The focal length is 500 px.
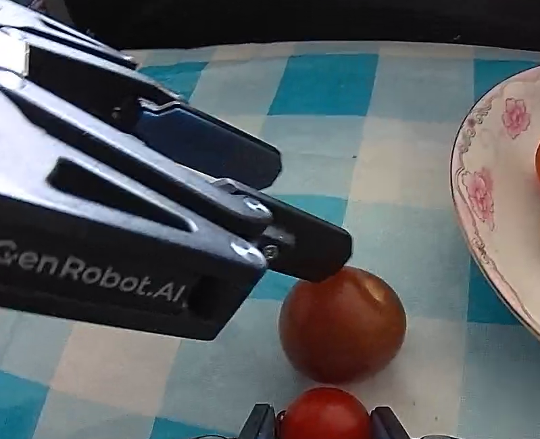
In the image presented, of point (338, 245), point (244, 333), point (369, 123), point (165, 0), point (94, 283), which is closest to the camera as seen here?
point (94, 283)

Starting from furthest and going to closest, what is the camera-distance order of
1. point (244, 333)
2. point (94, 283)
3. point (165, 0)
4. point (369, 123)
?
point (165, 0) > point (369, 123) > point (244, 333) > point (94, 283)

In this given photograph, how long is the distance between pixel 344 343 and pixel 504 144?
11.8 centimetres

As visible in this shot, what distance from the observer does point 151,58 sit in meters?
0.34

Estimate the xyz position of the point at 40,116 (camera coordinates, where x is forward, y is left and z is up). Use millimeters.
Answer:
(83, 41, 20)

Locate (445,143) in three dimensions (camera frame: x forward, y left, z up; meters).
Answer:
(0.234, -0.084, 0.039)

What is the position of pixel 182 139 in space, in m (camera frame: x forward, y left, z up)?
(0.152, 0.027, 0.025)

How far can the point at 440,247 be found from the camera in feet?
0.65

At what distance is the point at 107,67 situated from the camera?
135 millimetres

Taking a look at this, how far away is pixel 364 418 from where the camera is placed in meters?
0.13

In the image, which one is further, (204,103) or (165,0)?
(165,0)

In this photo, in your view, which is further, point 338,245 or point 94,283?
point 338,245

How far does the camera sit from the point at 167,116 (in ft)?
0.48

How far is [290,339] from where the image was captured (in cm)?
16.1

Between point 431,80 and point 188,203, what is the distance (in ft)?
0.69

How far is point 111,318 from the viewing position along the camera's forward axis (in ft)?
0.24

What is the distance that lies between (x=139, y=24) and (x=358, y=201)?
274 millimetres

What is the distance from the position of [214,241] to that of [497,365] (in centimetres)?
12.8

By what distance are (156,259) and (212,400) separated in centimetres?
12.2

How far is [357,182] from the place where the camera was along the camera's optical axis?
0.23 metres

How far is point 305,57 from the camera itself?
0.30 m

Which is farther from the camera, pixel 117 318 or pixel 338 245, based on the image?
pixel 338 245

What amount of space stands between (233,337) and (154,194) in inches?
4.79
